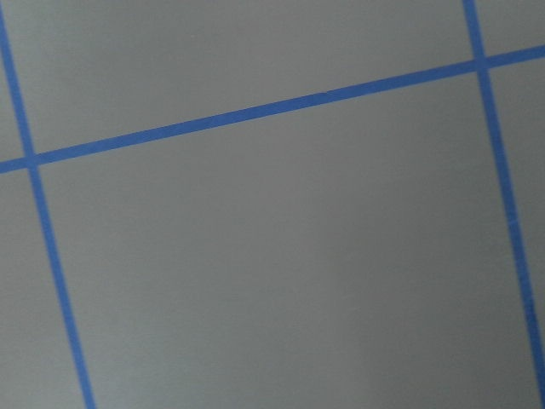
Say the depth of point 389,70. 337mm
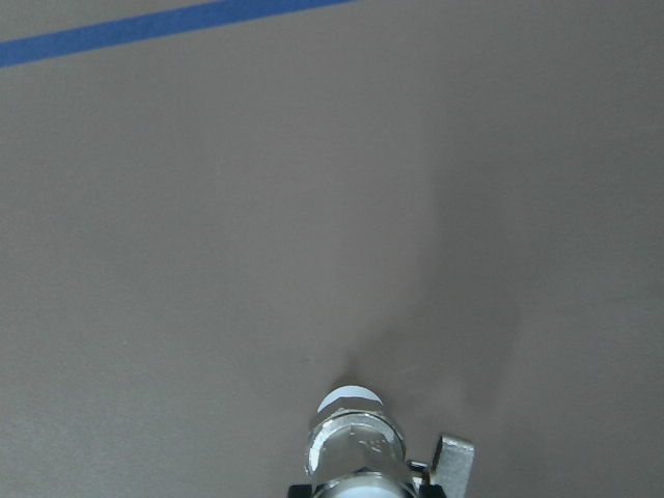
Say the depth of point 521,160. 224mm
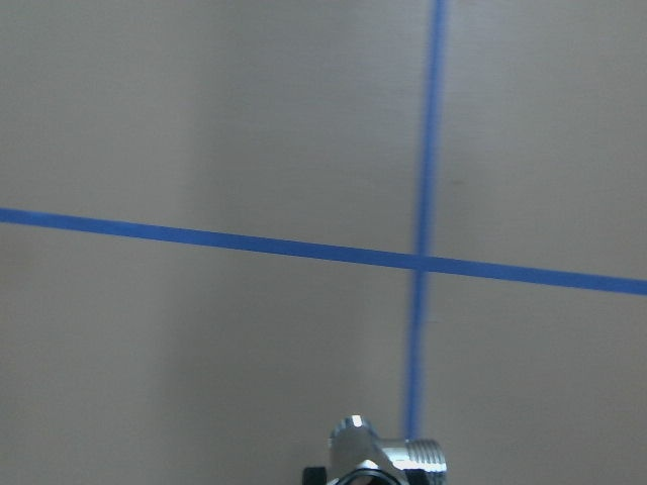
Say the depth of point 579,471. 297mm
